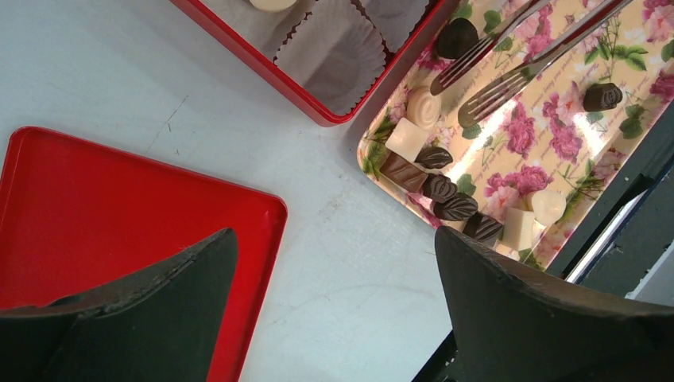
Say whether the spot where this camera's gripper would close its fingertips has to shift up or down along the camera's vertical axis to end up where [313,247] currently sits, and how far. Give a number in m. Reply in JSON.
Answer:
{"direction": "down", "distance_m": 0.029}

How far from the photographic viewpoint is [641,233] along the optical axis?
1.113 ft

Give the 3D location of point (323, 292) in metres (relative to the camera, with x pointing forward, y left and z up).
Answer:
(0.299, 0.014, -0.088)

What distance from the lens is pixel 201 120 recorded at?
0.264m

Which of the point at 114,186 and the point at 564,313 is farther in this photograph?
the point at 114,186

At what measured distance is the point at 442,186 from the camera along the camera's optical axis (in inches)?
11.23

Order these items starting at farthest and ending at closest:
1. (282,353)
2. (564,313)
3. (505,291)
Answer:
1. (282,353)
2. (505,291)
3. (564,313)

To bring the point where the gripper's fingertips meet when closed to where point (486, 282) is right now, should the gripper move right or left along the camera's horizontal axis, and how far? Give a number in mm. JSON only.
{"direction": "right", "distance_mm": 44}

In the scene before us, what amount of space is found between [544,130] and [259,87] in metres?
0.254

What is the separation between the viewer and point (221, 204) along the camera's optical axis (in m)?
0.274

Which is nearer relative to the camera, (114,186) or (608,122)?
(114,186)

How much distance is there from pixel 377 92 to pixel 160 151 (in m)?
0.178

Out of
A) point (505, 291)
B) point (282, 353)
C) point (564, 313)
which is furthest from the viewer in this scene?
point (282, 353)

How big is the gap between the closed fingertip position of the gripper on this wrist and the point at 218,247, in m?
0.048

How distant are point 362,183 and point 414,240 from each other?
7.2 centimetres

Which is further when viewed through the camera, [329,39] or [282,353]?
[282,353]

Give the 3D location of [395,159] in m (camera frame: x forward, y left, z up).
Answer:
(0.275, -0.045, 0.026)

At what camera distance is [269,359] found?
0.982 ft

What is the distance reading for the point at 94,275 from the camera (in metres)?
0.265

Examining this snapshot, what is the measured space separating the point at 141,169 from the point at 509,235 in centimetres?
31.5

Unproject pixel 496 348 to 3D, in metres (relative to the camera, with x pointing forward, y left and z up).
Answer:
(0.092, -0.042, -0.042)

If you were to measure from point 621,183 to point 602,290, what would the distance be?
109 millimetres

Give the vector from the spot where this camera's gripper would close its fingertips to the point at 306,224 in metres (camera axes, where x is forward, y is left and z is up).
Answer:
(0.139, 0.025, -0.009)

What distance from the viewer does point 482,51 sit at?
277 millimetres

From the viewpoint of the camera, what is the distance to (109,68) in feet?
0.818

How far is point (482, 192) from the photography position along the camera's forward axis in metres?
0.306

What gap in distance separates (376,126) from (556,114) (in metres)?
0.170
